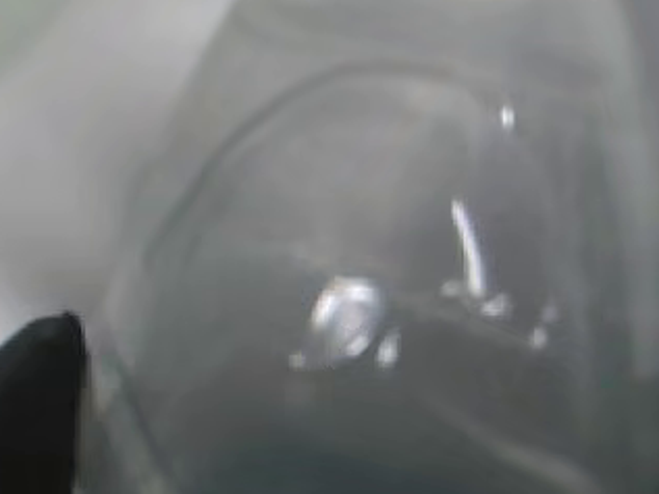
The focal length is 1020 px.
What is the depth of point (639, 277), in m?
0.134
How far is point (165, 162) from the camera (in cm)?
13.6
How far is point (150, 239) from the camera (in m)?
0.138
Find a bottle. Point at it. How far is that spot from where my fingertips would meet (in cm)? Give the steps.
Where the fingertips would meet: pixel (354, 388), depth ~ 12.0 cm
Bottle: pixel (387, 374), depth ~ 13.5 cm
Forward = object depth - fingertip depth = 13.5 - 12.0 = 1.5 cm
Right of the fingertips ~ 0.5 cm
Down from the fingertips ~ 0.2 cm
Distance = sqrt(forward**2 + right**2 + down**2) = sqrt(1.5**2 + 0.5**2 + 0.2**2) = 1.6 cm
